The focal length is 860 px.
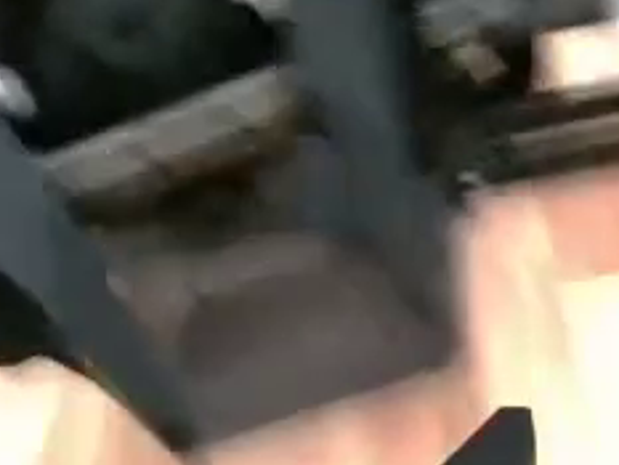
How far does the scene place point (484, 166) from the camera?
61.7cm

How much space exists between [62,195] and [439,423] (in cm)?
33.0

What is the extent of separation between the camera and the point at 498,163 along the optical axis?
61.4 centimetres

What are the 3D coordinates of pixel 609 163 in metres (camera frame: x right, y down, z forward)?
(0.215, -0.051, 0.601)

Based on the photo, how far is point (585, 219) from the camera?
1.862 feet

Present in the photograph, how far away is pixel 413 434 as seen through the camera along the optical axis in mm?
483

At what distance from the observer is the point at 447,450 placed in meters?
0.468

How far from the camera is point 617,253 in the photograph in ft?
1.755

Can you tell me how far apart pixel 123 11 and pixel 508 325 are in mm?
365

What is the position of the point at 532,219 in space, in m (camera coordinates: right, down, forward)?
(0.153, -0.010, 0.583)

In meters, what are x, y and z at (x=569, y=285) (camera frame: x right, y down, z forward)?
(0.164, 0.033, 0.528)

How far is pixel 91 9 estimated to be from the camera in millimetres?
208

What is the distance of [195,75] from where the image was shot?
0.679 feet

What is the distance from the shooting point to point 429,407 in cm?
49.2
